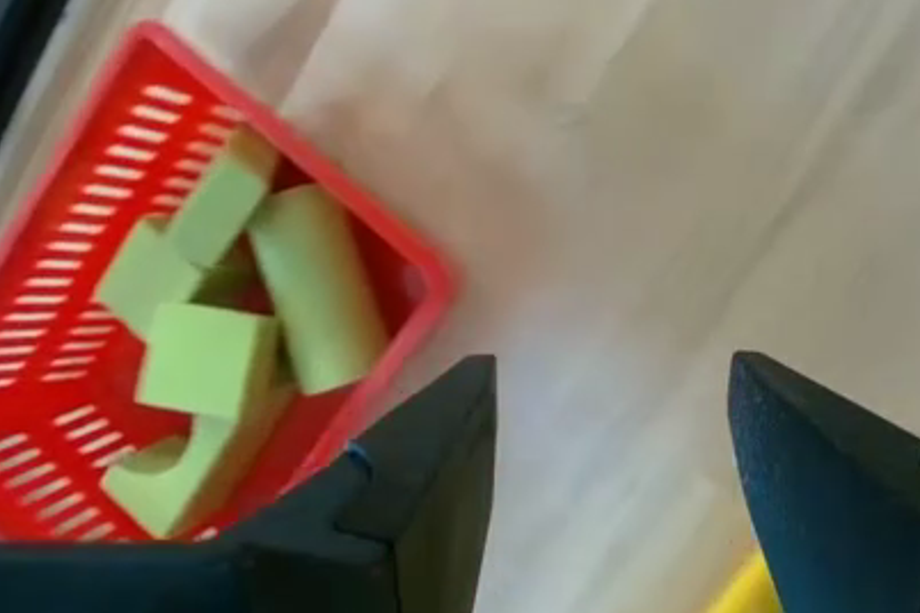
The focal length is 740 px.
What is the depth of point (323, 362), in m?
0.223
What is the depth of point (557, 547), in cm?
23.4
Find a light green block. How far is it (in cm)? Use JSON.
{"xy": [312, 271], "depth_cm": 22.4}
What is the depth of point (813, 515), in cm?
8.0
